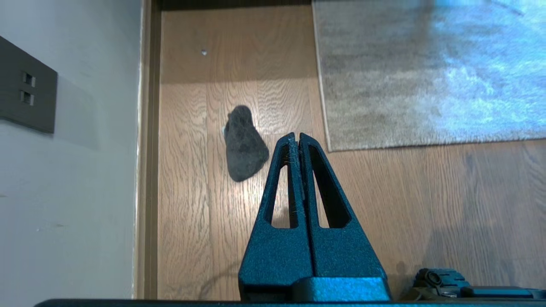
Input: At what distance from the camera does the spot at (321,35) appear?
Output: 0.705m.
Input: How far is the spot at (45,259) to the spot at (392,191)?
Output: 0.632m.
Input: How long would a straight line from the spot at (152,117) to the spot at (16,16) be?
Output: 0.339m.
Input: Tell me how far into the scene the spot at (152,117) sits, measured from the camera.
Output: 0.641m.
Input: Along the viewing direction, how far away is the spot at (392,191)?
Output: 0.644m.
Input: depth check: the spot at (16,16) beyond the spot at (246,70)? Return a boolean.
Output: False
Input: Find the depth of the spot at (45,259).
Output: 0.332m.
